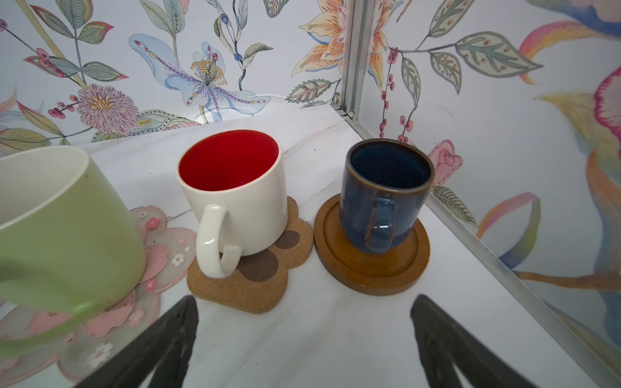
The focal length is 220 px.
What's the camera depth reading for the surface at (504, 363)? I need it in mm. 59 millimetres
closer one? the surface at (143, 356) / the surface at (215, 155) the surface at (143, 356)
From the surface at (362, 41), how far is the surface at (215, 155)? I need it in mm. 363 millimetres
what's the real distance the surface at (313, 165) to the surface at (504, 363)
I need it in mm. 263 millimetres
